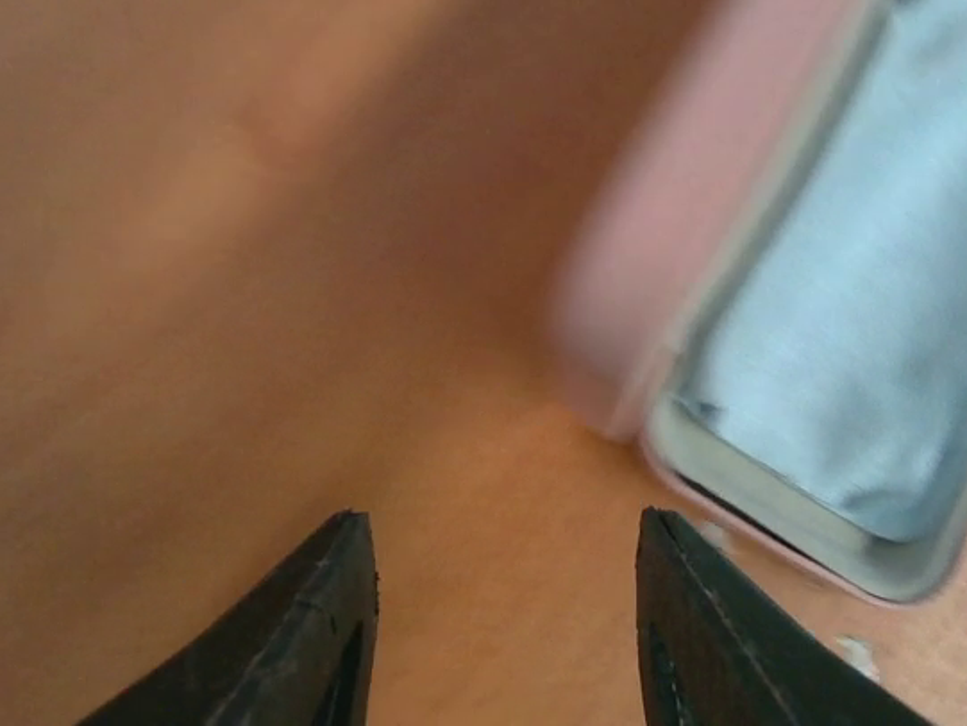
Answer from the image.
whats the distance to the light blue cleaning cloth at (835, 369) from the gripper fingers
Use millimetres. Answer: From the fingertips, the distance to the light blue cleaning cloth comes to 97 mm.
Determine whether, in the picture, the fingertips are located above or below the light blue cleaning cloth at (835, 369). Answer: The fingertips appear below the light blue cleaning cloth at (835, 369) in the picture.
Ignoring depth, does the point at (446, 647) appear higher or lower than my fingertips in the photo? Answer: In the photo, the point at (446, 647) appears lower than the fingertips.
